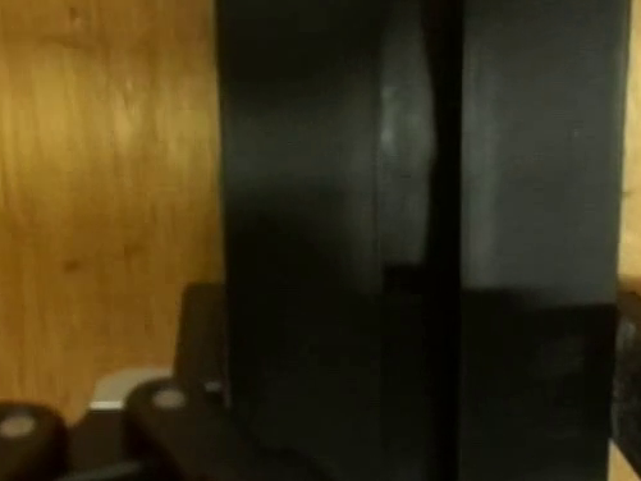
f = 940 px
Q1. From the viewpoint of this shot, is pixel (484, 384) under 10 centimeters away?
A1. No

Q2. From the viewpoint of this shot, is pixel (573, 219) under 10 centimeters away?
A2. No

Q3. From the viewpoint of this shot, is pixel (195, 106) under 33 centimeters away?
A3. Yes

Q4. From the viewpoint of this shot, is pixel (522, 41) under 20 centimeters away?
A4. Yes

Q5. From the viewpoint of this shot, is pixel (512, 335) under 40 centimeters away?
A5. Yes

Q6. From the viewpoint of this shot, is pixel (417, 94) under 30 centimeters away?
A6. Yes

